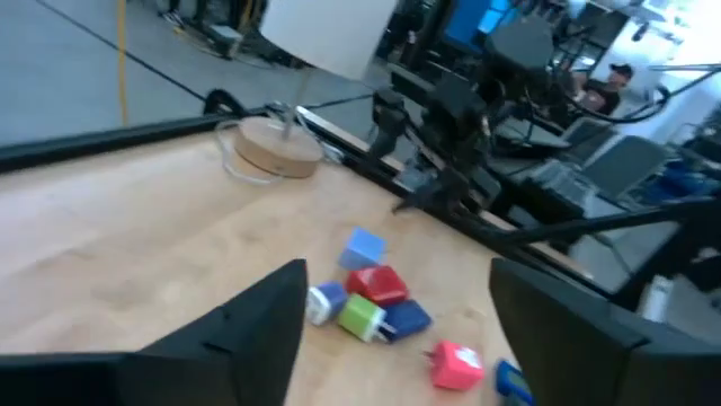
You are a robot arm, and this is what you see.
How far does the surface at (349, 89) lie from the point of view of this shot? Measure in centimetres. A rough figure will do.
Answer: About 503 centimetres.
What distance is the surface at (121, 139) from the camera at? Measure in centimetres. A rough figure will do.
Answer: 44 centimetres.
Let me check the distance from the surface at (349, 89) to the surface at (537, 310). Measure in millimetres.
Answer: It's about 5218 millimetres.
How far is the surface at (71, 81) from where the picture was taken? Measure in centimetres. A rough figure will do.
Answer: It's about 226 centimetres away.
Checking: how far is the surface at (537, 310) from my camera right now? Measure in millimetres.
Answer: About 82 millimetres from the camera.
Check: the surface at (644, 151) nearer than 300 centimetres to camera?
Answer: Yes.
